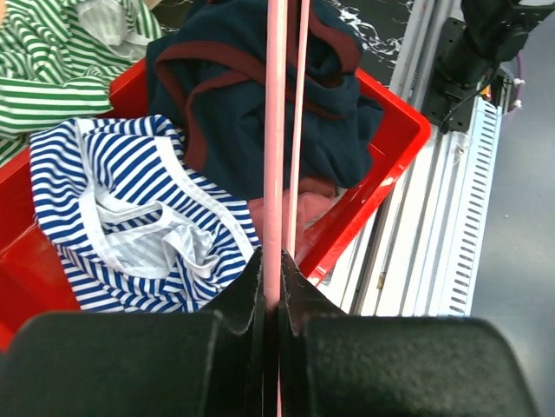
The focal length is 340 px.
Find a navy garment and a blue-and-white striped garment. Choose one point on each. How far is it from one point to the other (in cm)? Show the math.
Navy garment: pixel (206, 69), depth: about 30.4 cm
Blue-and-white striped garment: pixel (149, 238), depth: about 29.1 cm
Gap across the image: about 15.9 cm
Depth gap = 30.4 - 29.1 = 1.3 cm
Total distance = sqrt(gap across the image^2 + depth gap^2) = sqrt(15.9^2 + 1.3^2) = 16.0 cm
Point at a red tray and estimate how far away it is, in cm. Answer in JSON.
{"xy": [35, 288], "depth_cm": 34.6}
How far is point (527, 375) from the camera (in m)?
0.39
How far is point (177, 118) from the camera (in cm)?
31.3
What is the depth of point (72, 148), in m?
0.30
